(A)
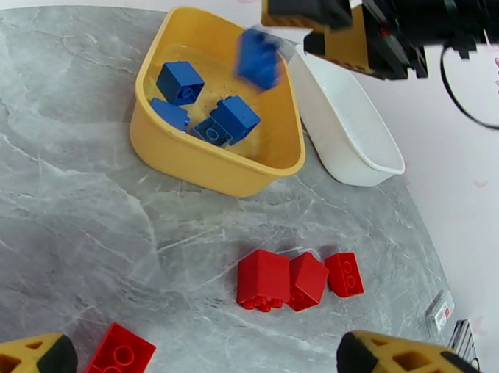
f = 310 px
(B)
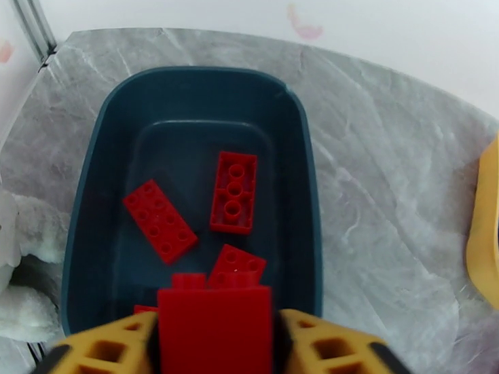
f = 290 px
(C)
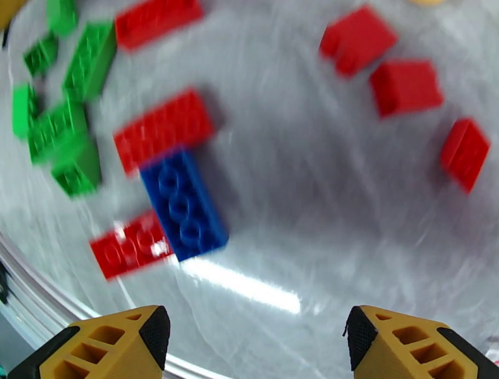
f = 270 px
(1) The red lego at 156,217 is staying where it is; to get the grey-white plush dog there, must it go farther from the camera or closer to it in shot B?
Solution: Farther
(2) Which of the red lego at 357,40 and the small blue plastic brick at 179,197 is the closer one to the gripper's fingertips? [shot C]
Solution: The small blue plastic brick
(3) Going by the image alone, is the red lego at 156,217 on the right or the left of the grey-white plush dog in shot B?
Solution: Right
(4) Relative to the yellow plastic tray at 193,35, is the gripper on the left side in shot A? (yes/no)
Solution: No
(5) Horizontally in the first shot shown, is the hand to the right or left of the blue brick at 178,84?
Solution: Right
